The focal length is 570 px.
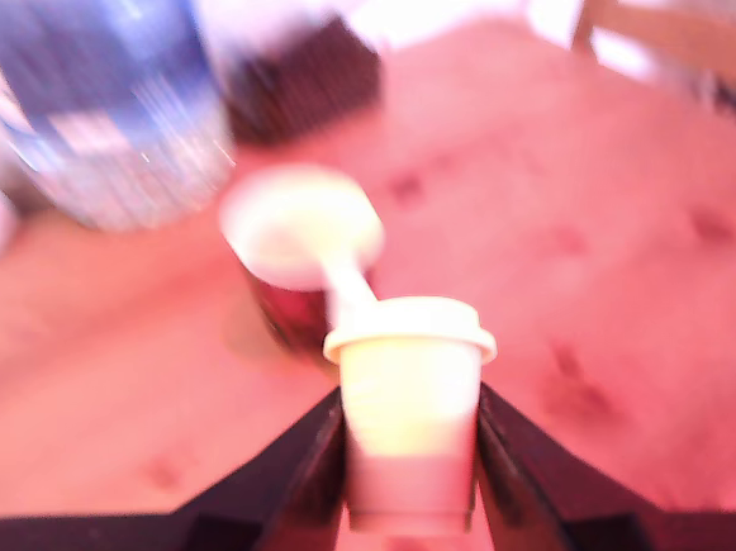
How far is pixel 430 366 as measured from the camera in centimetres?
10.5

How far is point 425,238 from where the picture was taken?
458mm

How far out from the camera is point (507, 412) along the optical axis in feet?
0.372

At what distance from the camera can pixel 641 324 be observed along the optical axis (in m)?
0.388

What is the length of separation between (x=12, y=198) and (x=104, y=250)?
0.118 meters

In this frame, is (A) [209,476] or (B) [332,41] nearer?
(A) [209,476]

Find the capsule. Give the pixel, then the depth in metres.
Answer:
(411, 404), 0.105 metres

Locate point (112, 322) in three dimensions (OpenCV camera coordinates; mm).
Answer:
(-179, 33, 408)

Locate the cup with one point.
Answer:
(303,259)

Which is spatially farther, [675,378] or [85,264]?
[85,264]

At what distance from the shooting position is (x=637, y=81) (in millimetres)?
626

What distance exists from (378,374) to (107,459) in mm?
287

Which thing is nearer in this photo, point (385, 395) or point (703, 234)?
point (385, 395)

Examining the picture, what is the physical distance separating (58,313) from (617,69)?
613 mm

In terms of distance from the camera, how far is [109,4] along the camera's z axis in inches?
14.06

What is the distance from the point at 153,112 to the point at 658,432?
38.8 centimetres

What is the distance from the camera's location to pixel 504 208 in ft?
1.578

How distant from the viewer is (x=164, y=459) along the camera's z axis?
0.334 m

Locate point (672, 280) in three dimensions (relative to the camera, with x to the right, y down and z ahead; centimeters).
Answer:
(22.0, 0.4, 41.5)
